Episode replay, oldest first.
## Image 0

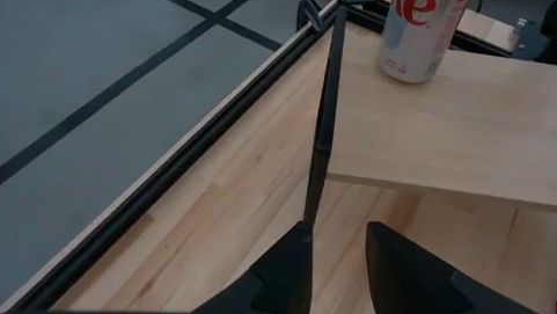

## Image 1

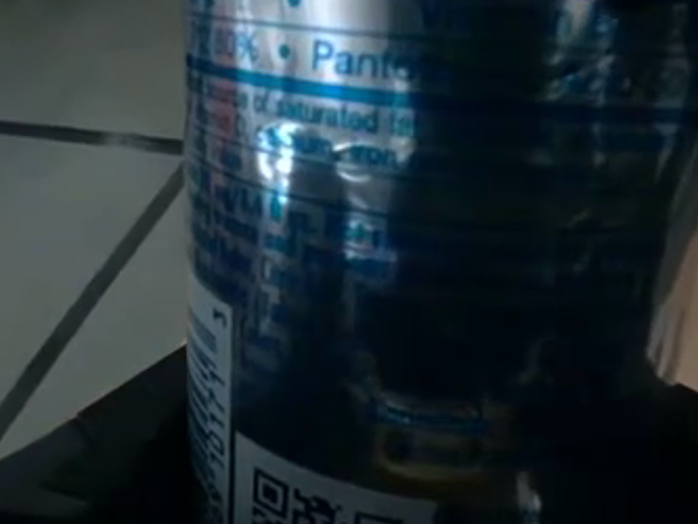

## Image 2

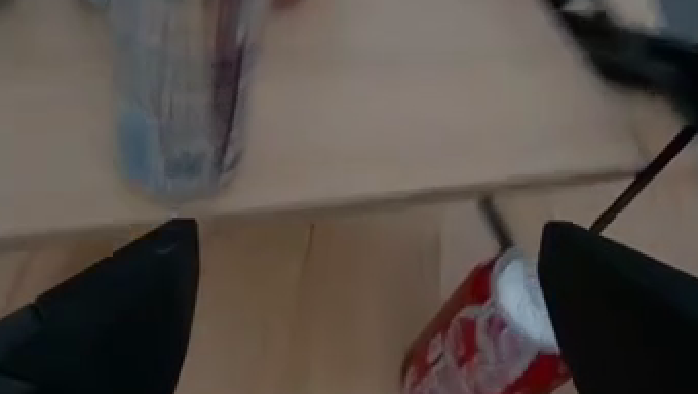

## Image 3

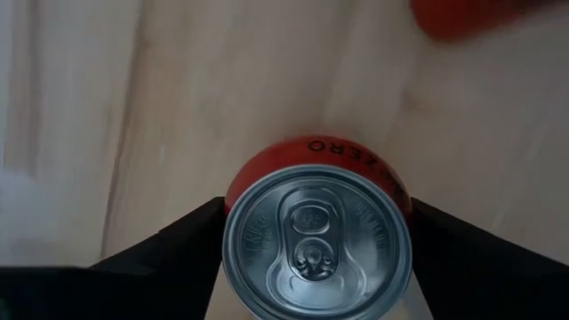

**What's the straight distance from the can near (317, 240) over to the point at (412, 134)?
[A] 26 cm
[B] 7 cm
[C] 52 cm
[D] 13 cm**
D

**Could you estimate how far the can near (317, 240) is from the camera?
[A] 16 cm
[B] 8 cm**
B

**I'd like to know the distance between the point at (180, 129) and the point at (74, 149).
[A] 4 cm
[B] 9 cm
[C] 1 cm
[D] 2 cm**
B

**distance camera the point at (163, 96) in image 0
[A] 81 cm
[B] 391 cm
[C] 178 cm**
C

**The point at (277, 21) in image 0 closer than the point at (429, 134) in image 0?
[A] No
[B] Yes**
A

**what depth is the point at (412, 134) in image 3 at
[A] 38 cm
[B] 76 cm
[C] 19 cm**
C

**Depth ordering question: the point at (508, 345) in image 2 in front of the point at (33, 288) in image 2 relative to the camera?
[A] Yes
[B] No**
A

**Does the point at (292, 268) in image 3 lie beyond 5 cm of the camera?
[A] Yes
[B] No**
A

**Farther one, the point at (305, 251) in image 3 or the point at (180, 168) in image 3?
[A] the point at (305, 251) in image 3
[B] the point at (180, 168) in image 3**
B

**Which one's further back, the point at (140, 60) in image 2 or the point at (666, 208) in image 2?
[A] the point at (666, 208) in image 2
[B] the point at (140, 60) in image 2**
A

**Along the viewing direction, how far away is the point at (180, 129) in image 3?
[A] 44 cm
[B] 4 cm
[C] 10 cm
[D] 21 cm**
D

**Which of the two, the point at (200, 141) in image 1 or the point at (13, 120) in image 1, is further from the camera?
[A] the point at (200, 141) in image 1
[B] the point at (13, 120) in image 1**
B

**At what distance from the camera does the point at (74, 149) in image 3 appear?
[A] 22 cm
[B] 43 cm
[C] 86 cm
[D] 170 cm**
A

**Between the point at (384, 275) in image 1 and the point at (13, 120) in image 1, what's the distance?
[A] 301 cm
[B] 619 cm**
A

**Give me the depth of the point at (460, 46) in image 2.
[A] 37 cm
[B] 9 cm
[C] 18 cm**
A

